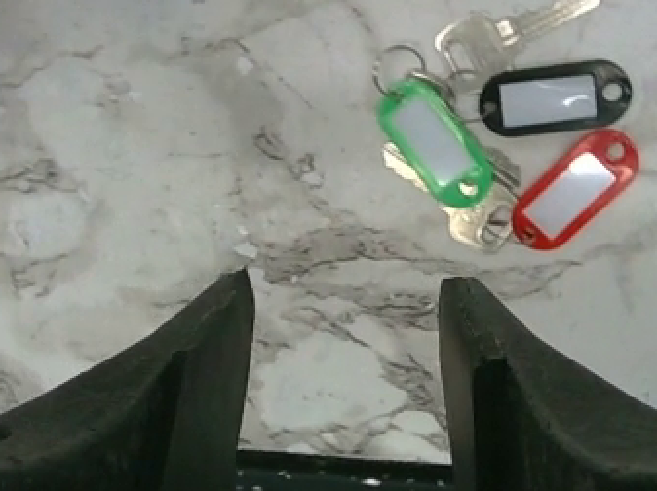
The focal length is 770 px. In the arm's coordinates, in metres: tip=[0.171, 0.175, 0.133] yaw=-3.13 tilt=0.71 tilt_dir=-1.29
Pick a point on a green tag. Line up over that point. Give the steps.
Green tag: pixel (439, 147)
Where the gripper would land: (429, 184)
Gap right in the picture ≈ 0.003 m
Gap up in the picture ≈ 0.013 m
Picture right, in the arm's axes = (cos(yaw), sin(yaw)) = (cos(-3.13), sin(-3.13)) = (-1.000, -0.012)
Picture up, in the arm's axes = (-sin(yaw), cos(yaw)) = (0.012, -1.000)
Move = gap right × picture right + gap up × picture up = 0.003 × (-1.000, -0.012) + 0.013 × (0.012, -1.000) = (-0.003, -0.013) m
Target = tip + move = (0.171, 0.175) + (-0.003, -0.013) = (0.168, 0.162) m
Length of the move = √((-0.003)² + (-0.013)²) = 0.013 m
Lined up before moving (within 0.02 m)? 0.013 < 0.02, so yes
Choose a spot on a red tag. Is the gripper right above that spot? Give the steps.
Red tag: pixel (585, 180)
Where the gripper would land: (429, 184)
Gap right in the picture ≈ 0.051 m
Gap up in the picture ≈ 0.003 m
Picture right, in the arm's axes = (cos(yaw), sin(yaw)) = (cos(-3.13), sin(-3.13)) = (-1.000, -0.012)
Picture up, in the arm's axes = (-sin(yaw), cos(yaw)) = (0.012, -1.000)
Move = gap right × picture right + gap up × picture up = 0.051 × (-1.000, -0.012) + 0.003 × (0.012, -1.000) = (-0.051, -0.004) m
Target = tip + move = (0.171, 0.175) + (-0.051, -0.004) = (0.120, 0.171) m
Length of the move = √((-0.051)² + (-0.004)²) = 0.051 m
Lined up (within 0.02 m)? 0.051 ≥ 0.02, so no
